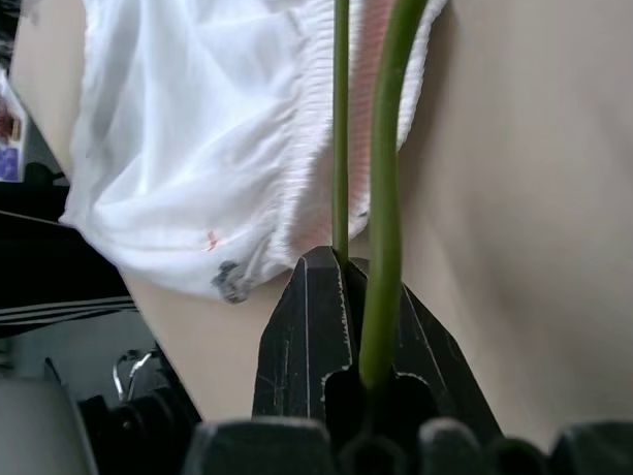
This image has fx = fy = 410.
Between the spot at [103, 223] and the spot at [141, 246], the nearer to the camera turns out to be the spot at [141, 246].
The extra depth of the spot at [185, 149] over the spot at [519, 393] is 108 mm.
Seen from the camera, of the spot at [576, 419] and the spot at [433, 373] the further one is the spot at [576, 419].
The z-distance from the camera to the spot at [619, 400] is 99 mm.
